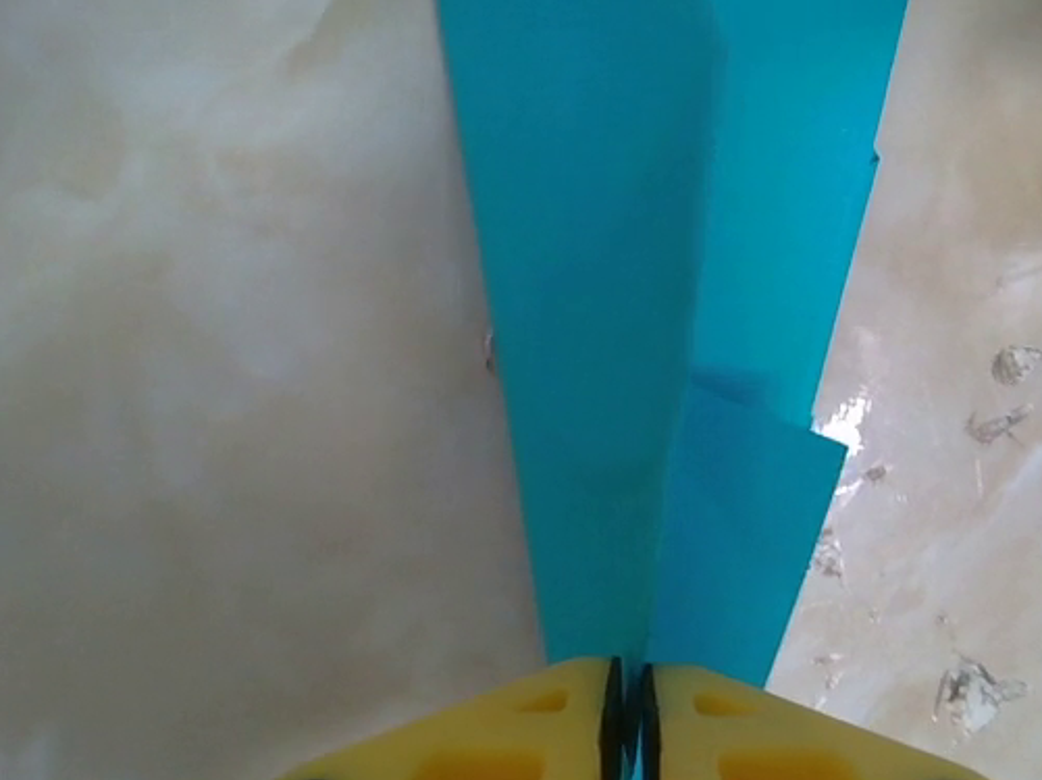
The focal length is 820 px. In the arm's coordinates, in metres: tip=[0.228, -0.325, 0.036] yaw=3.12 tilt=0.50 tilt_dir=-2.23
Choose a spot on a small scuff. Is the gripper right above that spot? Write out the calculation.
Small scuff: pixel (970, 695)
Spot straight below the gripper: (591, 647)
Offset right in the image ≈ 0.068 m
Offset up in the image ≈ -0.018 m
Image right, in the arm's axes = (cos(yaw), sin(yaw)) = (cos(3.12), sin(3.12)) = (-1.000, 0.022)
Image up, in the arm's axes = (-sin(yaw), cos(yaw)) = (-0.022, -1.000)
Move = offset right * image right + offset up * image up = 0.068 * (-1.000, 0.022) + (-0.018) * (-0.022, -1.000) = (-0.068, 0.019) m
Target = tip + move = (0.228, -0.325) + (-0.068, 0.019) = (0.160, -0.306) m
Distance to move = sqrt((-0.068)^2 + 0.019^2) = 0.071 m
Lined up (within 0.02 m)? 0.071 >= 0.02, so no
